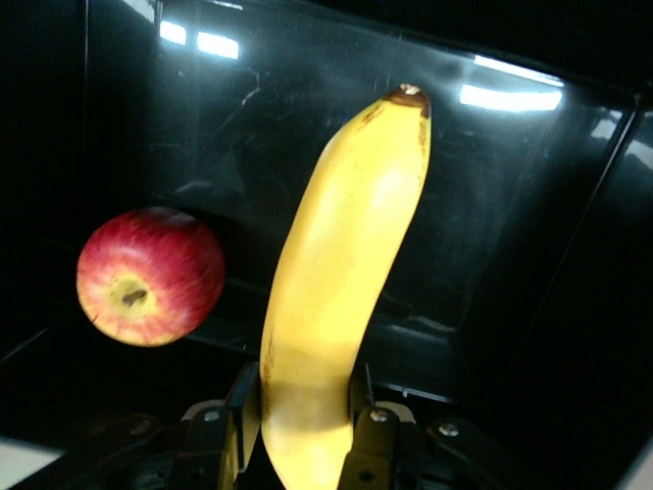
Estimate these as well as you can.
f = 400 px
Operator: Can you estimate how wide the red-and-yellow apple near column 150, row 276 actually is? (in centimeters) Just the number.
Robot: 7.2
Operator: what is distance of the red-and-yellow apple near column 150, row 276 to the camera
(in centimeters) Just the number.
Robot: 18.7
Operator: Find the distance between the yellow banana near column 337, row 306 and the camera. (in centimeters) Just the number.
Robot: 12.7
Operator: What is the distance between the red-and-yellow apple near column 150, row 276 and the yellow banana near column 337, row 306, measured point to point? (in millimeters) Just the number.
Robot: 106
